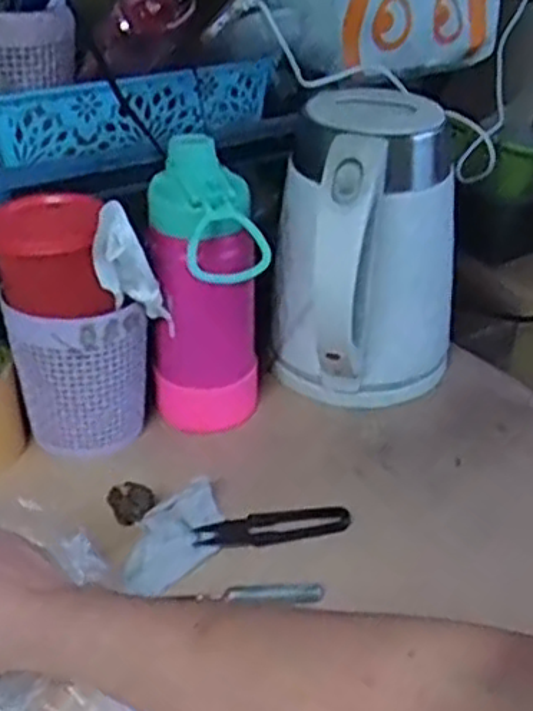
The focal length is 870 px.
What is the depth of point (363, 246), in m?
0.58
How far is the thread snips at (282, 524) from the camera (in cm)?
56.0
